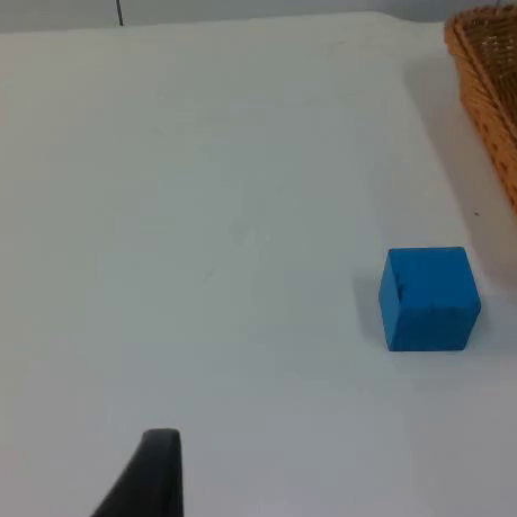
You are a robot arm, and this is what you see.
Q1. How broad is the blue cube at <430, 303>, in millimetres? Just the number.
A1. 67

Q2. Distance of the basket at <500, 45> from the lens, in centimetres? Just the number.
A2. 61.2

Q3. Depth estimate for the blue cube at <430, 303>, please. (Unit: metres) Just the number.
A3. 0.424

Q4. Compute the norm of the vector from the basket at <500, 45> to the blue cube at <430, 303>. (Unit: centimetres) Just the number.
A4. 31.4

